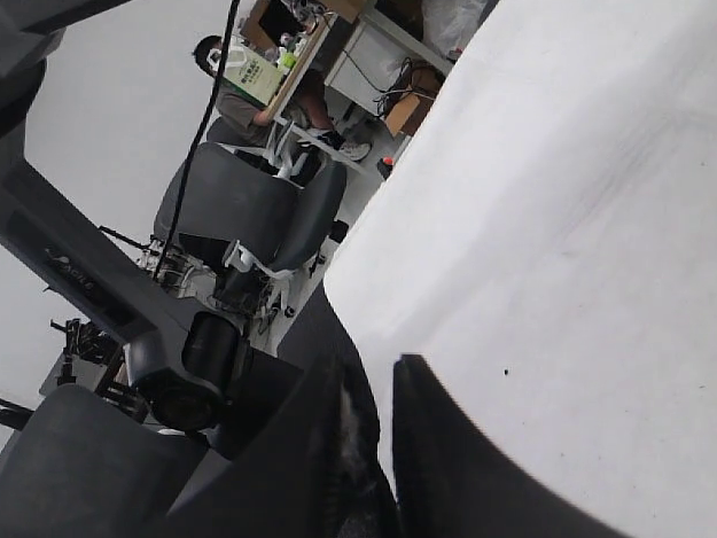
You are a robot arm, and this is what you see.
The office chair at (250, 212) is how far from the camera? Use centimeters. 276.0 cm.
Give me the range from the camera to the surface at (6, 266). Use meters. 3.979 m.
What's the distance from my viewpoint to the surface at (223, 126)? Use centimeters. 332.6 cm.
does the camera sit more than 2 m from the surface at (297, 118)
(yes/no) Yes.
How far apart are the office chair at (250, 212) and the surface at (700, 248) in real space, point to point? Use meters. 2.598 m.
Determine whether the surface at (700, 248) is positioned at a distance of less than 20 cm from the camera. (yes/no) No.
